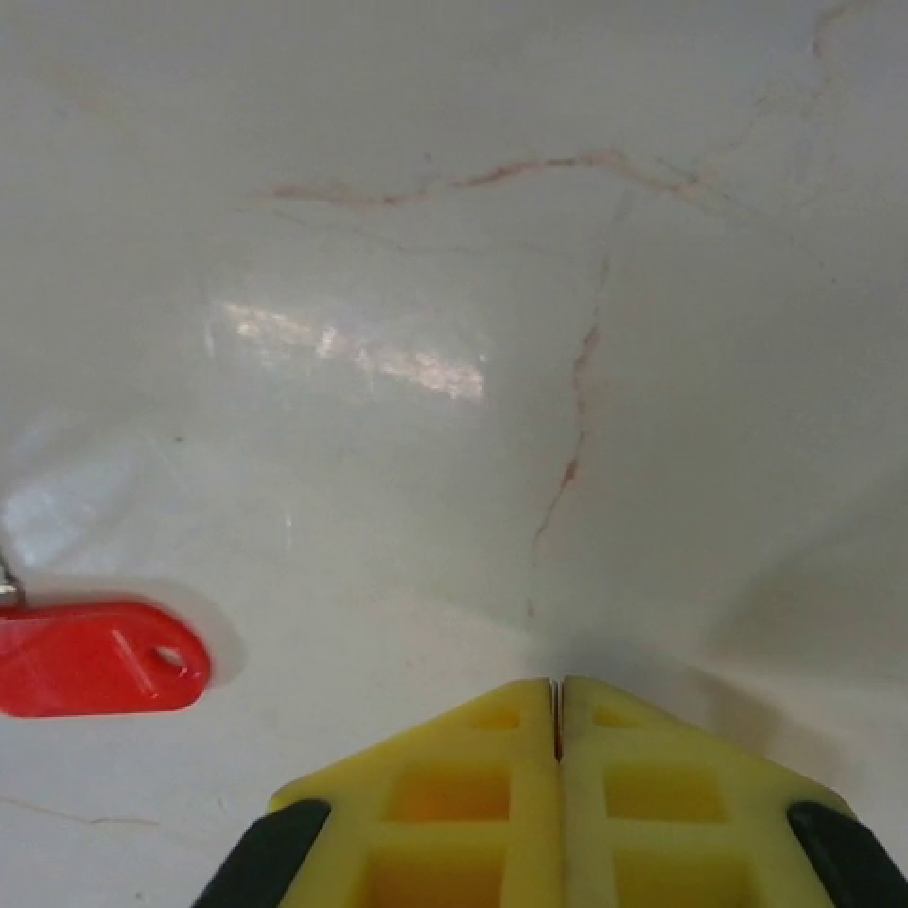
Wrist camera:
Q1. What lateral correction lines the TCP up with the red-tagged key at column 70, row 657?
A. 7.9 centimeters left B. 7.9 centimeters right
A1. A

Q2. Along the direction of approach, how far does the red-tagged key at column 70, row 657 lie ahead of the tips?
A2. 2.2 centimeters

